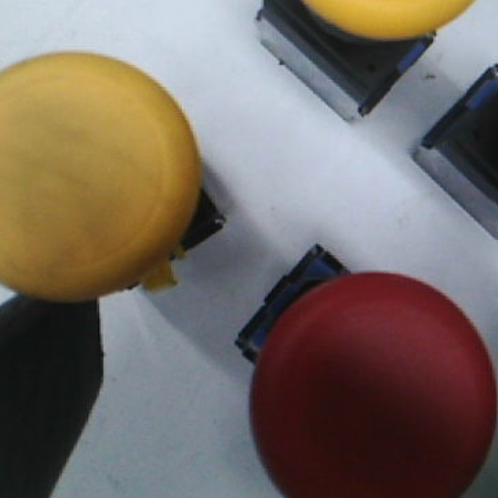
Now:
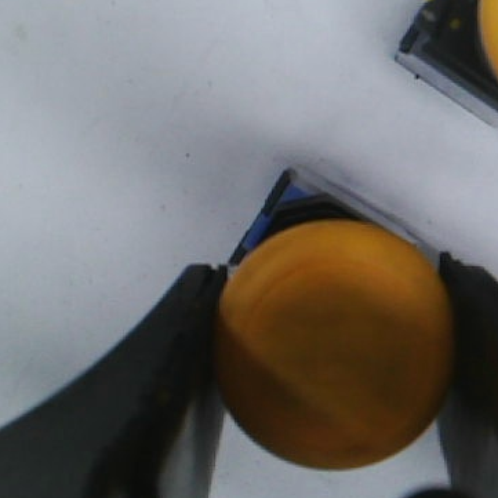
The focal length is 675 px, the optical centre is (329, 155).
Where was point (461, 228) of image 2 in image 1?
[303, 220]
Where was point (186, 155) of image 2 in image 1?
hidden
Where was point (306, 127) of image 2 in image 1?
hidden
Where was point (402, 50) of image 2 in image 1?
[257, 19]
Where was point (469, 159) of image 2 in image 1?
[322, 151]
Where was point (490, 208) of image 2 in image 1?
[336, 205]
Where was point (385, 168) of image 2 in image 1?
[235, 147]
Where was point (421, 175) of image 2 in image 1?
[270, 160]
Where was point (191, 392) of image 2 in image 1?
on the gripper
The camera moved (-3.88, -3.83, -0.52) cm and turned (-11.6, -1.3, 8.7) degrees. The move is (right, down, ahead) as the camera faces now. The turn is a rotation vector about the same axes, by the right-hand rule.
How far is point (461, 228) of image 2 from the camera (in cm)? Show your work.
Match in image 1: (303, 220)
Lens distortion: small
With the camera's turn undone = (303, 220) rotated by (11.6, 1.3, -8.7) degrees = (318, 85)
Parallax in x = 318 - 461 = -143 px
Pixels from centre = 318 - 329 = -11 px
Depth = (focal length * move right - pixels from centre * move ahead) / parallax = (675 * (-3.88) - (-11) * (-0.52)) / (-143) = (-2619 - 5.72) / (-143) = -2624.72 / (-143) = 18.4 cm
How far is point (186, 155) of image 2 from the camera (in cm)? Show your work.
Match in image 1: hidden, so can't triangulate
Depth by eye ≈ 17.7 cm
